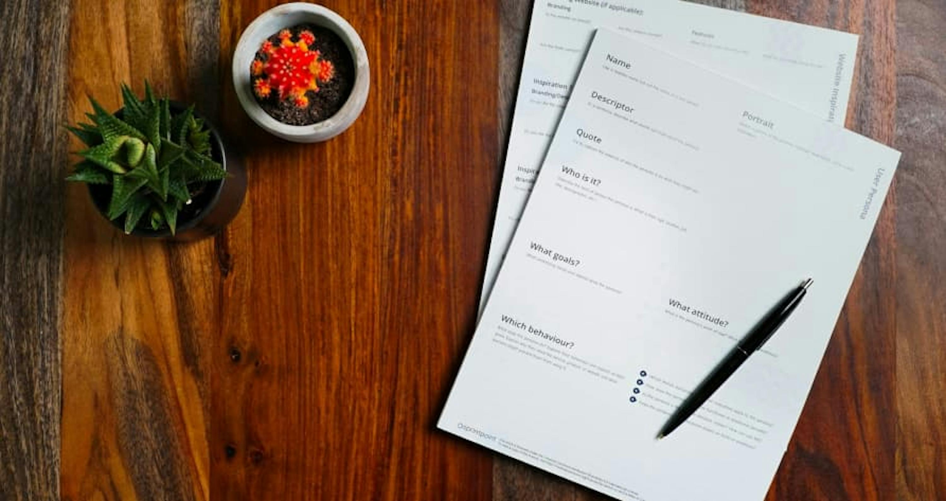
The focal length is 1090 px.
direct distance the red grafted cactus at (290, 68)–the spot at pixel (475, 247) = 17 centimetres
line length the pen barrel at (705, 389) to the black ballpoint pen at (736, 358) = 3 centimetres
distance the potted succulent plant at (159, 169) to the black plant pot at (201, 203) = 4 centimetres
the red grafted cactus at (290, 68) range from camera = 64 centimetres
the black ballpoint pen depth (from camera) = 72 centimetres
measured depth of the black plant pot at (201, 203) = 66 centimetres
